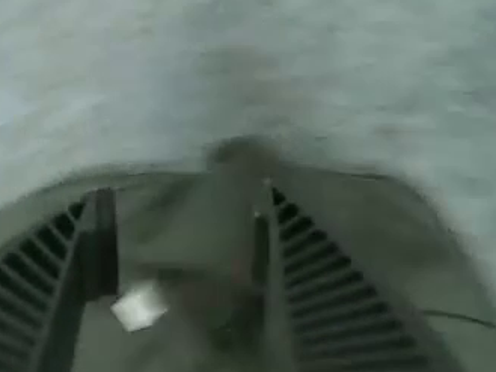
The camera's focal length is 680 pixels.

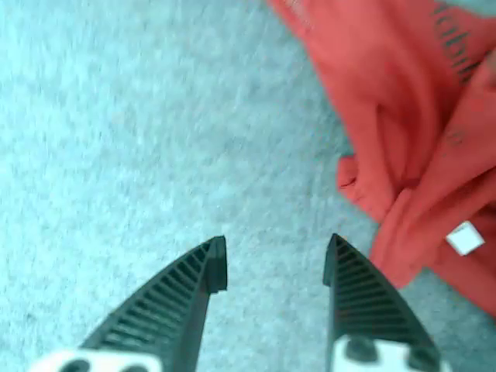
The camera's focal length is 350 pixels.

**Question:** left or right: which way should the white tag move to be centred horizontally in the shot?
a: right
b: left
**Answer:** b

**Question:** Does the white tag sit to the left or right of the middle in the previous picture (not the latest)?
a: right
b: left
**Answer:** b

